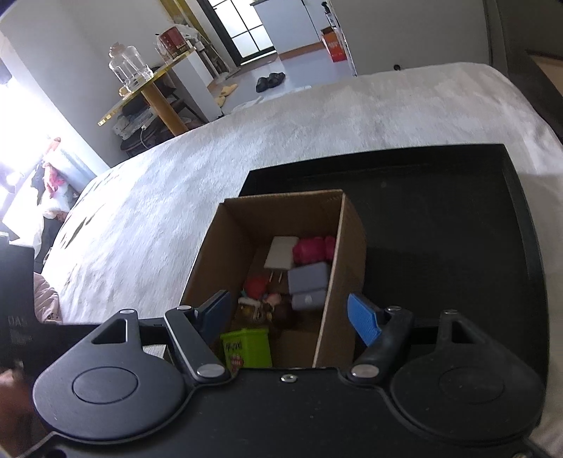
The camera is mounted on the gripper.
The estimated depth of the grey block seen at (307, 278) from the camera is 24.5 cm.
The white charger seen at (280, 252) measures 3.1 cm across.
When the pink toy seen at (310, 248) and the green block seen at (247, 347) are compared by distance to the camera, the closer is the green block.
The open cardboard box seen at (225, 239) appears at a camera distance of 29.3 cm.
